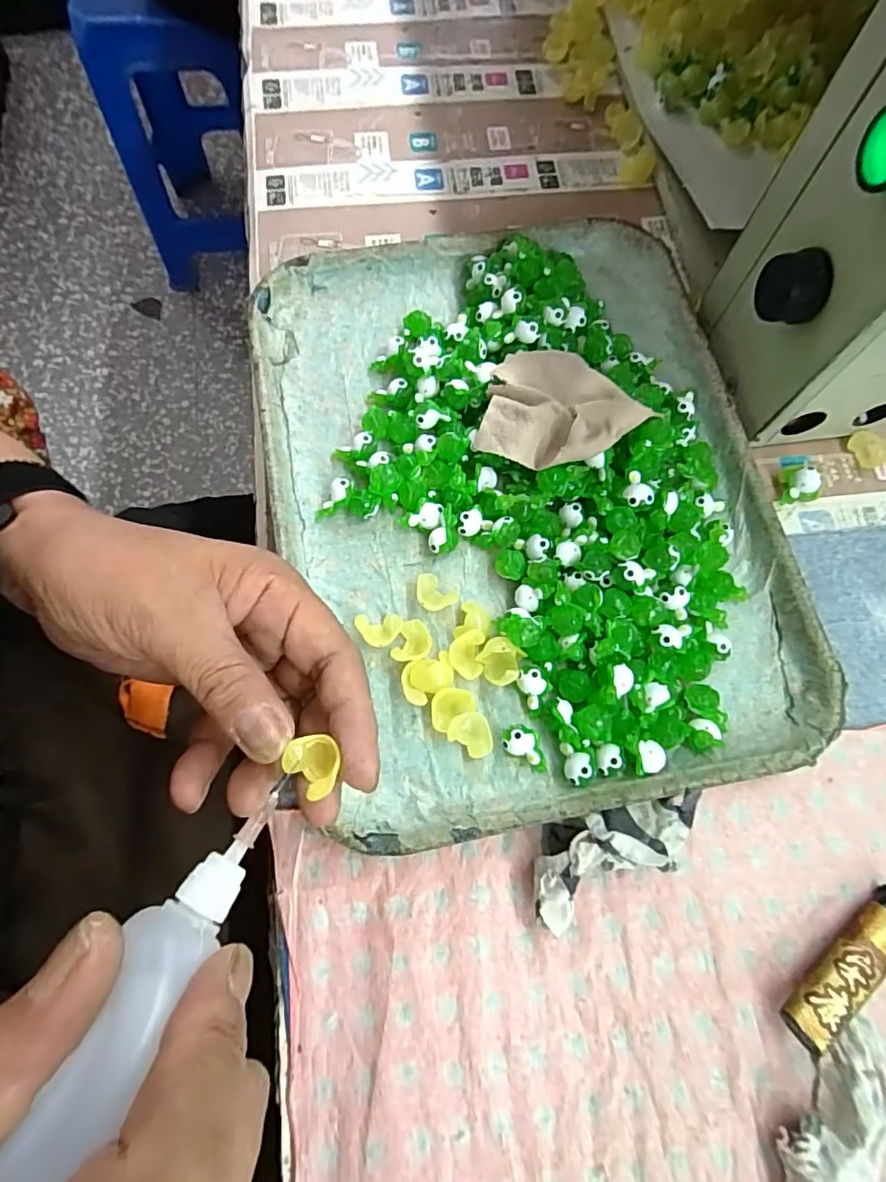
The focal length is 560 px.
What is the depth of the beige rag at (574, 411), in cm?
30.1
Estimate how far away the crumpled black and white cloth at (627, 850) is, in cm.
25.4
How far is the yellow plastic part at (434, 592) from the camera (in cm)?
29.4
